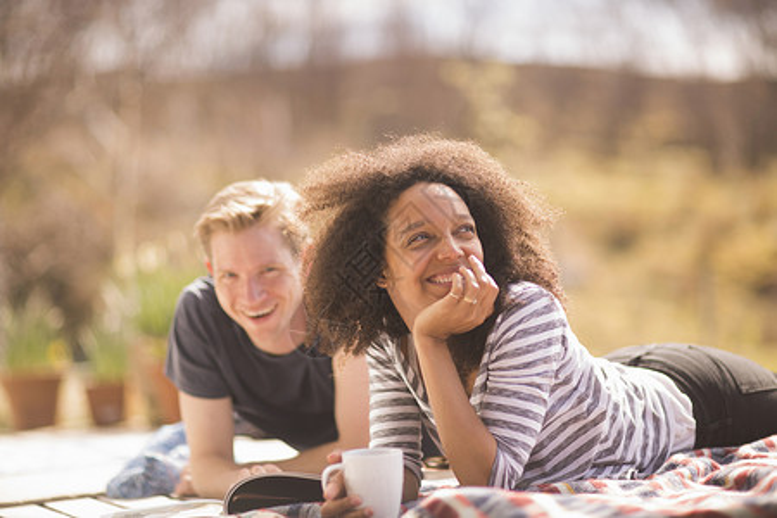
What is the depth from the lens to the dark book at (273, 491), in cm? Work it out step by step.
Edge pixels: (224, 498), (322, 484)
Real size across the line of sight: about 24.3 cm
Size in pixels = sqrt((322 - 224)^2 + (498 - 484)^2) = 99 px
Focal length: about 850 px
Depth = focal length * real size / size in pixels = 850 * 24.3 / 99 = 208.6 cm
